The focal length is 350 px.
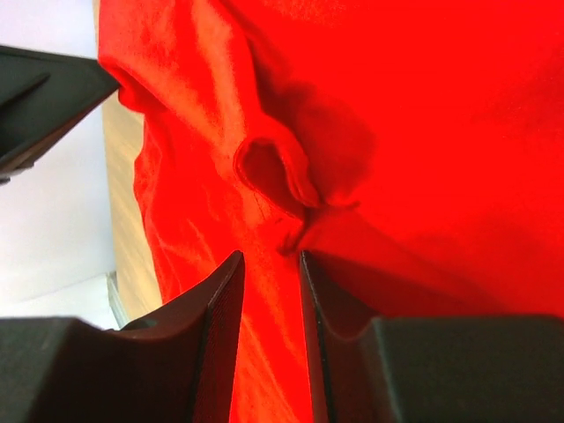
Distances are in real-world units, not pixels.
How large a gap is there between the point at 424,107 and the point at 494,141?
0.80 inches

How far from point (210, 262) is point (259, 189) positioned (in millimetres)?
95

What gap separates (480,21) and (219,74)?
90 mm

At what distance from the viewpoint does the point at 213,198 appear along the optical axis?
7.60 inches

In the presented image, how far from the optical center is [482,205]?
87 mm

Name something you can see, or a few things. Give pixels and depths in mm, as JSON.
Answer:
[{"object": "red cloth", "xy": [423, 132], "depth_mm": 95}]

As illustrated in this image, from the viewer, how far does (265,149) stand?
0.130m

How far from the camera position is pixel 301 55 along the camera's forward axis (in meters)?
0.122

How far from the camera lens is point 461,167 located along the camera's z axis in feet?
0.293

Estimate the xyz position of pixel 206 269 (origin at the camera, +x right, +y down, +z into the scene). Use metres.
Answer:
(-0.048, 0.035, 0.215)

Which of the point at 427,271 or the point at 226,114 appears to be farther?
the point at 226,114

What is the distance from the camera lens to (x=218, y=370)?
0.300 feet

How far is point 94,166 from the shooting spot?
493mm

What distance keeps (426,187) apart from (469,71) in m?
0.031

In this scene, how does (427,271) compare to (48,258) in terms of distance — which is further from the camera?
(48,258)

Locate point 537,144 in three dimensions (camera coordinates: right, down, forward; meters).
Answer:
(0.056, -0.015, 0.076)

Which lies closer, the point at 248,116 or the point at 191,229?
the point at 248,116

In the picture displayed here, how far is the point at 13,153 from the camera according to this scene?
172mm
